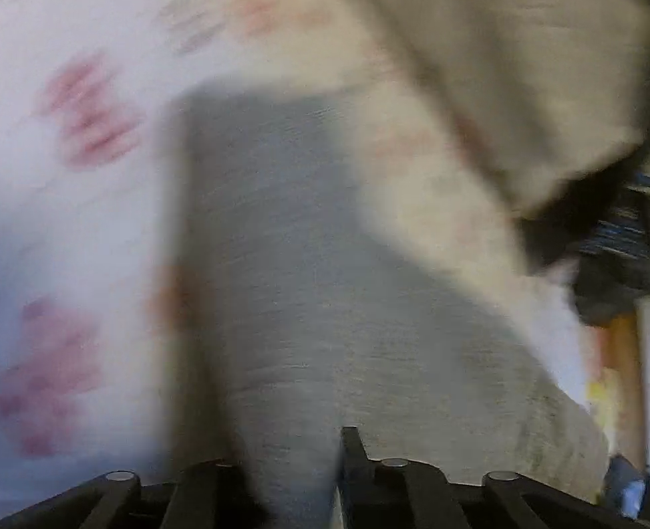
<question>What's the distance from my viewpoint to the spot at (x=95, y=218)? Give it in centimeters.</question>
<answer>11.3 cm</answer>
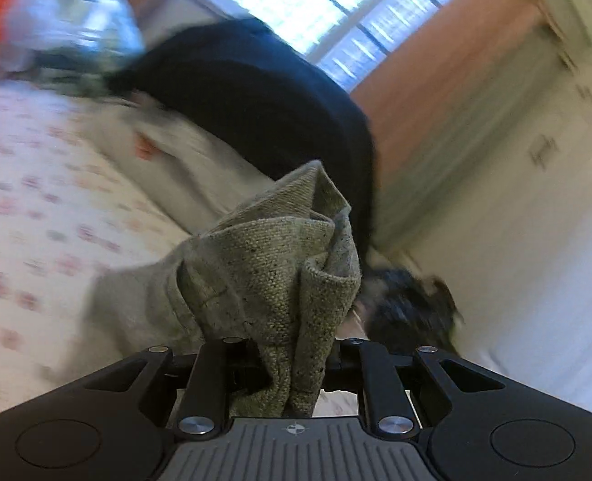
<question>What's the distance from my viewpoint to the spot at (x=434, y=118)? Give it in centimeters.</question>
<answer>123.7 cm</answer>
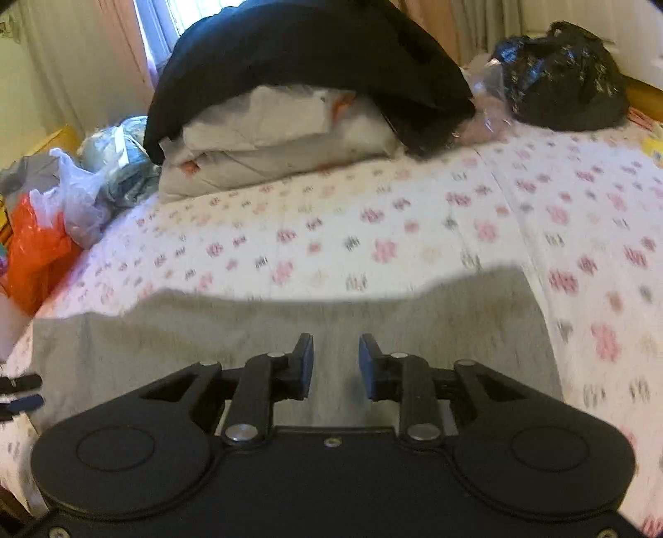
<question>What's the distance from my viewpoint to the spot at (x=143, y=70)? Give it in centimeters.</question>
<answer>87.3 cm</answer>
